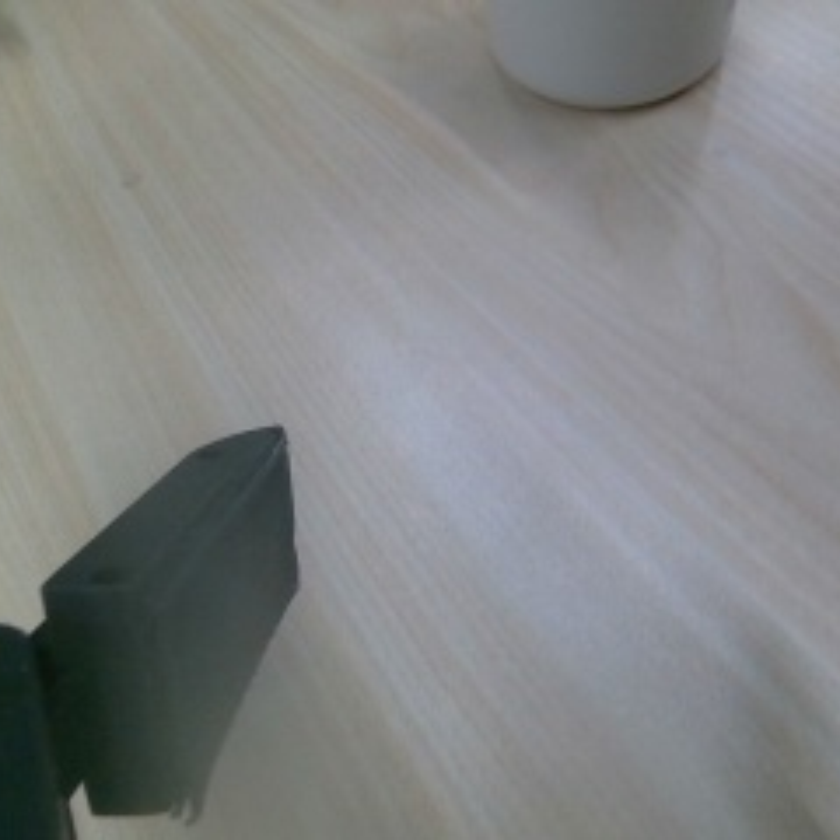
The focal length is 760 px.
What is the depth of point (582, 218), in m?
0.192
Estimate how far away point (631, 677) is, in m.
0.134
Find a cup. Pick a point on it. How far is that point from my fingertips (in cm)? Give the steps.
Where the fingertips would meet: pixel (577, 463), depth: about 11.2 cm
Cup: pixel (603, 54), depth: about 19.3 cm
Forward = object depth - fingertip depth = 19.3 - 11.2 = 8.1 cm
Right of the fingertips: about 1.3 cm
Down from the fingertips: about -9.9 cm
Total distance = sqrt(forward^2 + right^2 + down^2) = sqrt(8.1^2 + 1.3^2 + (-9.9)^2) = 12.9 cm
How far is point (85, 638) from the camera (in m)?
0.063
